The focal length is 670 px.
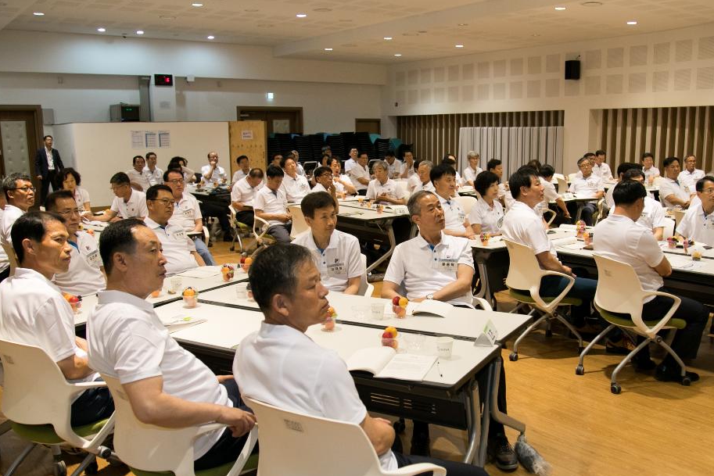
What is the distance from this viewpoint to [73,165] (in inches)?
546

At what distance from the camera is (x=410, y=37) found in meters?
12.9

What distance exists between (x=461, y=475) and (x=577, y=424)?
6.16 ft

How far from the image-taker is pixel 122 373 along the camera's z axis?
7.49 feet

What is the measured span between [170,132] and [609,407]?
41.5 ft

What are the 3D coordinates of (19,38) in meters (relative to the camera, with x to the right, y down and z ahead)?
(-6.58, -3.89, 13.65)

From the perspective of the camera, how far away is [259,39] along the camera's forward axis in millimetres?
15111

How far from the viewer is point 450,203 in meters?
6.74

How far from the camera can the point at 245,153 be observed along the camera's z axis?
53.1 ft

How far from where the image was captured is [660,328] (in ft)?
14.4

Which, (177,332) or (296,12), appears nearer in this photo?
(177,332)

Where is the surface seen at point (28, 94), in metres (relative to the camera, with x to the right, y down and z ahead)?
(-6.72, -2.94, 14.24)

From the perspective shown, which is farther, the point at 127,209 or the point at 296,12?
the point at 296,12

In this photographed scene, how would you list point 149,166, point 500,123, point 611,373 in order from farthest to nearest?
point 500,123
point 149,166
point 611,373

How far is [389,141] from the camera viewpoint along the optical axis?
59.2 ft

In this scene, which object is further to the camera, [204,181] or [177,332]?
[204,181]

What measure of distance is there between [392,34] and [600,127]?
15.3 ft

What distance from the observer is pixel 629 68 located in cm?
1256

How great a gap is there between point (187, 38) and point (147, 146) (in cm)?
254

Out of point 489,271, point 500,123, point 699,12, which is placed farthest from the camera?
point 500,123

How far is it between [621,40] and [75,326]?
12.0m

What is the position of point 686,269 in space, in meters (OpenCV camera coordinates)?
(2.34, 0.22, 4.59)

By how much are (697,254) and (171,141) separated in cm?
1225
